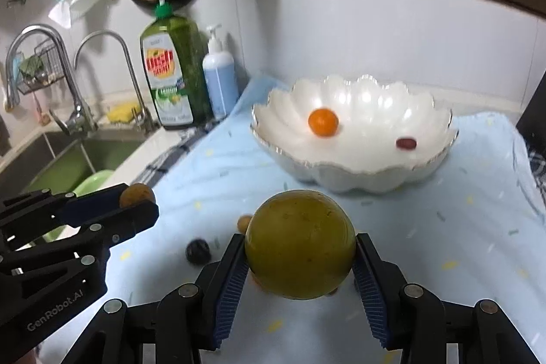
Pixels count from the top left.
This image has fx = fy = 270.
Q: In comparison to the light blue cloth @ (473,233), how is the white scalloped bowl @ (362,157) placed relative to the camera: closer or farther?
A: Farther
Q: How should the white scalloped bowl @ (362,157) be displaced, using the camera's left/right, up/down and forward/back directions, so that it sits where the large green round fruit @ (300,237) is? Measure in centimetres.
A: Left 8.8cm / down 3.9cm / back 27.6cm
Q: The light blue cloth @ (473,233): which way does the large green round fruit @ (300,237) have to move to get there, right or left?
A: Right
